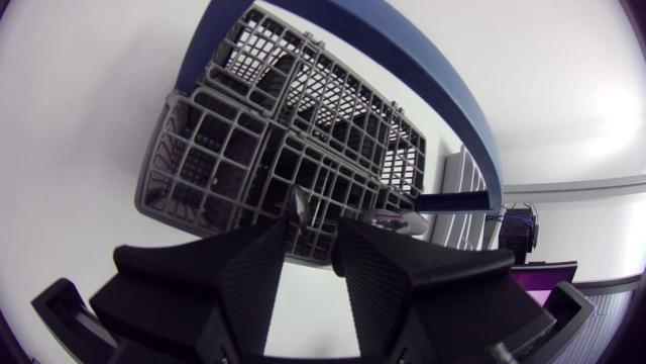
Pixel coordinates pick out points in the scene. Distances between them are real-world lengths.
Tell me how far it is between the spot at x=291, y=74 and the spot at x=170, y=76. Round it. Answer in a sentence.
The distance separating the spot at x=291, y=74 and the spot at x=170, y=76 is roughly 6 inches.
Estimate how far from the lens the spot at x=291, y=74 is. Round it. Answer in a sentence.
From the viewpoint of this photo, the spot at x=291, y=74 is 6 inches away.
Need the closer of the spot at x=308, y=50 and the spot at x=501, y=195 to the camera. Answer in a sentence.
Measured from the camera, the closer of the spot at x=308, y=50 and the spot at x=501, y=195 is the spot at x=501, y=195.
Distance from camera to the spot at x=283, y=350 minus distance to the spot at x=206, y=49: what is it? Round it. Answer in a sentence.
The depth gap between the spot at x=206, y=49 and the farther spot at x=283, y=350 is 7 inches.
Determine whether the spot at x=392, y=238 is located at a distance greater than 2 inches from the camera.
yep
